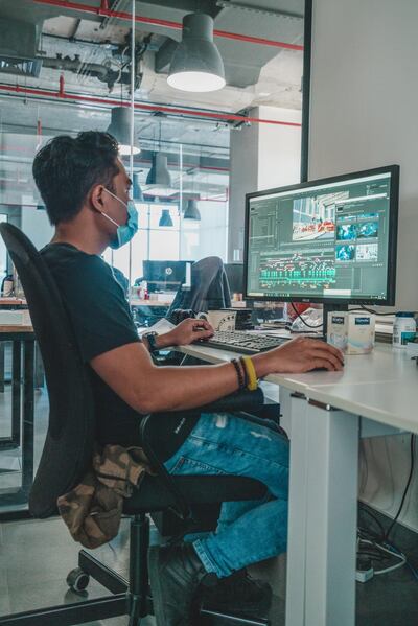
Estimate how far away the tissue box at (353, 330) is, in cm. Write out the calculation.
Edges: (326, 333), (375, 333)
Real span: about 13.1 cm
Span in the image = 375 - 326 = 49 px
Focal length: about 580 px
Depth = focal length * real span / span in the image = 580 * 13.1 / 49 = 155.1 cm
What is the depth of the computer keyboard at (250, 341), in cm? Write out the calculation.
Edges: (200, 341), (280, 345)
Real span: about 22.4 cm
Span in the image = sqrt((280 - 200)^2 + (345 - 341)^2) = 80 px
Depth = focal length * real span / span in the image = 580 * 22.4 / 80 = 162.4 cm
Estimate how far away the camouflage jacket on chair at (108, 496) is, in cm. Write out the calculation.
Edges: (142, 450), (71, 537)
Real span: about 23.0 cm
Span in the image = sqrt((142 - 71)^2 + (537 - 450)^2) = 112 px
Depth = focal length * real span / span in the image = 580 * 23.0 / 112 = 119.1 cm
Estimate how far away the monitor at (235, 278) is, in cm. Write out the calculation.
Edges: (233, 262), (234, 293)
Real span: about 28.3 cm
Span in the image = sqrt((234 - 233)^2 + (293 - 262)^2) = 31 px
Depth = focal length * real span / span in the image = 580 * 28.3 / 31 = 529.5 cm
